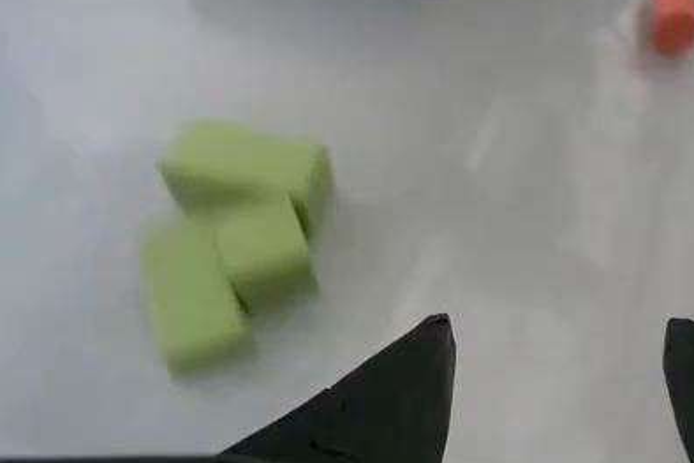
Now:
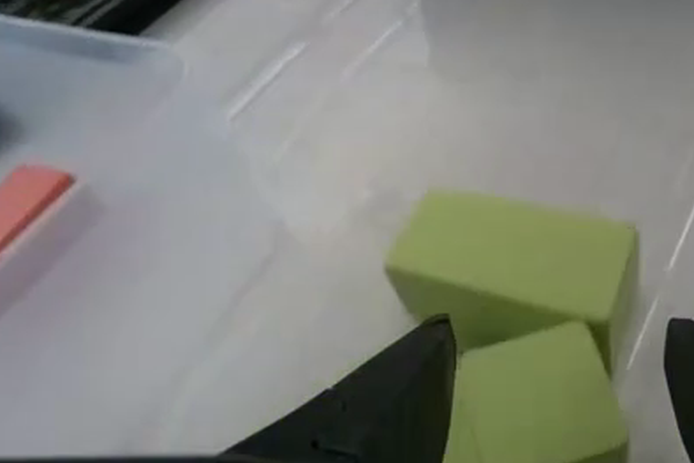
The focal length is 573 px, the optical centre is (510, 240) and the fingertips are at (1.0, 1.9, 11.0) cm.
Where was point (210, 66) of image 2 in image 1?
out of view
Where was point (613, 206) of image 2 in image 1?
[322, 136]
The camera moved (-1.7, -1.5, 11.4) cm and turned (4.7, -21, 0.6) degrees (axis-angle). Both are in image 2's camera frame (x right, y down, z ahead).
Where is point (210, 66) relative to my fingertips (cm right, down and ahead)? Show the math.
Same point in image 1: out of view, so can't triangulate
Depth ≈ 27.0 cm
Right of the camera ≈ -14.3 cm
Down from the camera ≈ -8.3 cm
Offset = (right, down, depth) - fingertips = (-14.3, -8.3, 27.0) - (1.0, 1.9, 11.0) = (-15.3, -10.2, 16.0) cm
Would closing now pinch that exact spot? no
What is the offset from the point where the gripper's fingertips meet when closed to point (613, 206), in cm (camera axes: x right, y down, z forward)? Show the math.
Same point in image 1: (322, 136)
Lens distortion: small
Corrected for the turn = (322, 136) rotated by (-4.7, 21, -0.6) degrees = (539, 189)
Shift in x = 539 - 613 = -74 px
Pixels from centre = 539 - 510 = 29 px
Depth = (focal length · move right - pixels from centre · move ahead) / shift = (573 · (-1.7) - 29 · 11.4) / (-74) = (-974.1 - 330.6) / (-74) = -1304.7 / (-74) = 17.6 cm
Right of the camera = (x - centre x) · depth / focal length = (613 - 510) · 17.6 / 573 = 3.2 cm
Down from the camera = (y - centre y) · depth / focal length = (206 - 240) · 17.6 / 573 = -1.0 cm
Offset = (right, down, depth) - fingertips = (3.2, -1.0, 17.6) - (1.0, 1.9, 11.0) = (2.2, -2.9, 6.6) cm
Would closing now pinch that exact spot? no
